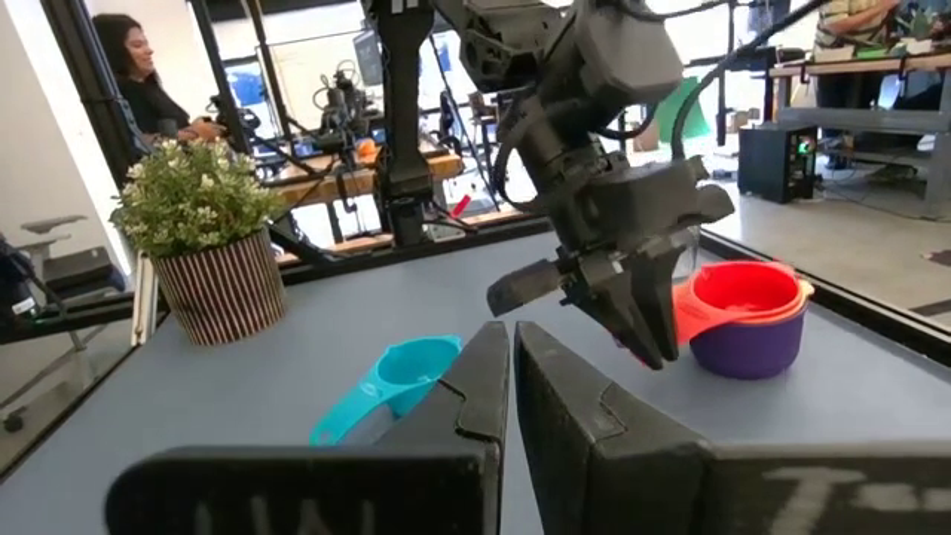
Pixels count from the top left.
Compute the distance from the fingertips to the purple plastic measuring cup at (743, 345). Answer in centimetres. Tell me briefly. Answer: Around 31.3 cm to the purple plastic measuring cup at (743, 345).
